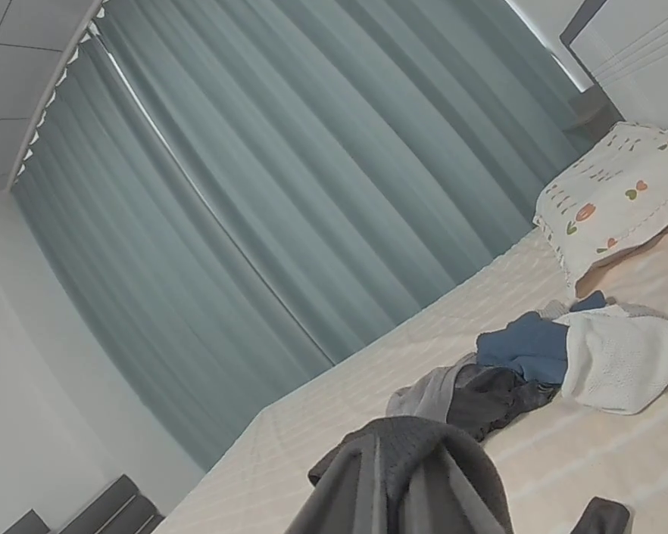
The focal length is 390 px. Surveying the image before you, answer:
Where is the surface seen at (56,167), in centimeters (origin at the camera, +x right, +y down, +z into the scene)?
(-200.0, -66.7, 246.4)

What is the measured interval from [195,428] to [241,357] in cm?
86.7

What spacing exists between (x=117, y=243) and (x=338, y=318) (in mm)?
1547

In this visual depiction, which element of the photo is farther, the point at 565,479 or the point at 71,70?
the point at 71,70

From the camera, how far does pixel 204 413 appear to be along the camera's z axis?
8.392ft

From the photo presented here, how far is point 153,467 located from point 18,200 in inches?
92.29

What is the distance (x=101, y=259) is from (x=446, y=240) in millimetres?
2254

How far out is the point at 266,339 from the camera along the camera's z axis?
2154mm

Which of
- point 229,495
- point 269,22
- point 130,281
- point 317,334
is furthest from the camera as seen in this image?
point 130,281

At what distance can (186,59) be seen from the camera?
72.66 inches

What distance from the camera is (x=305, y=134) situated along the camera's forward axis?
1734 millimetres

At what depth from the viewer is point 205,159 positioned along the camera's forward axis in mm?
1963

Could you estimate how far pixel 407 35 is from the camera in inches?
57.17

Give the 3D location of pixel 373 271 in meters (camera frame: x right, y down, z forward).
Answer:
(0.183, 0.020, 1.808)

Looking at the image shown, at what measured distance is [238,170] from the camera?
1910mm

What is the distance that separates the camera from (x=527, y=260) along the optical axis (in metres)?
1.018

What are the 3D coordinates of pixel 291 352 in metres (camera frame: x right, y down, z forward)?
(-0.234, 0.464, 2.118)

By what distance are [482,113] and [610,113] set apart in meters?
0.511

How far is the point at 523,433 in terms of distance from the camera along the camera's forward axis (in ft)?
1.545

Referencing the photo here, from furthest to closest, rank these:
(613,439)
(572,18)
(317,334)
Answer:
(317,334), (572,18), (613,439)

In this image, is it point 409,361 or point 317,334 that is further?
point 317,334

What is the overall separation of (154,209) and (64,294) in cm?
132.1

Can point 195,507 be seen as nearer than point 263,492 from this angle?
No
